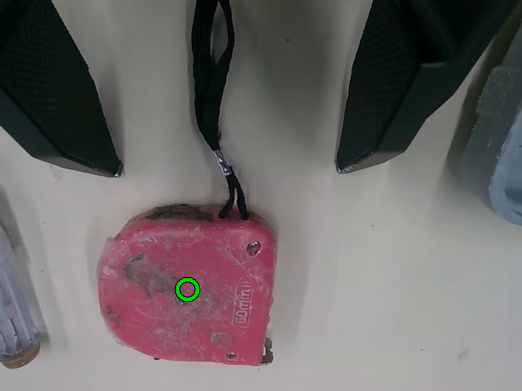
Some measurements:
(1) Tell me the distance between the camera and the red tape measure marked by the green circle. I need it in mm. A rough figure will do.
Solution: approximately 105mm
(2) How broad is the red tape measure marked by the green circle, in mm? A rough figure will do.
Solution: approximately 57mm
